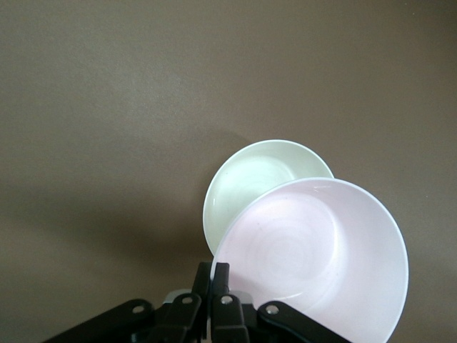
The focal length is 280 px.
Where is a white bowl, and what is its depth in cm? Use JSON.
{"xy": [316, 246], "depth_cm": 18.5}
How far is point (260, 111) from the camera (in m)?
0.26
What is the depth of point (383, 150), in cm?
29.8
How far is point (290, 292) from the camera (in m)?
0.19
